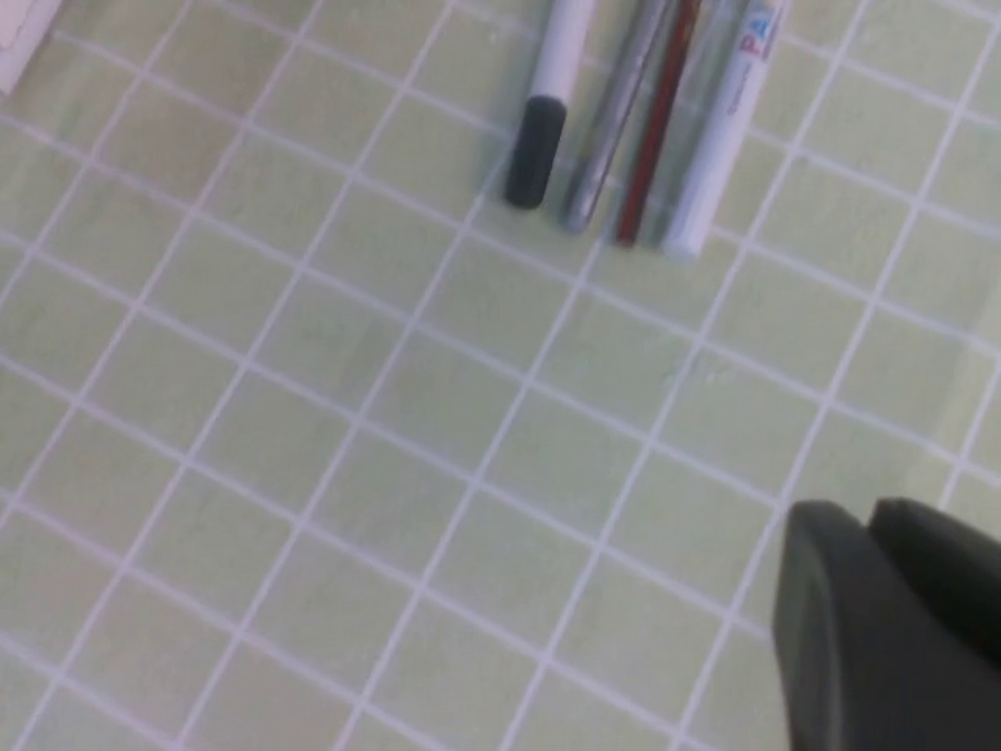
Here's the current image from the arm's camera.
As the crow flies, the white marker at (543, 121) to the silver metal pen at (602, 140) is 0.023 meters.
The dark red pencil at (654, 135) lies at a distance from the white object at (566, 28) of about 0.052 meters.
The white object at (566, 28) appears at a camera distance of 0.356 meters.
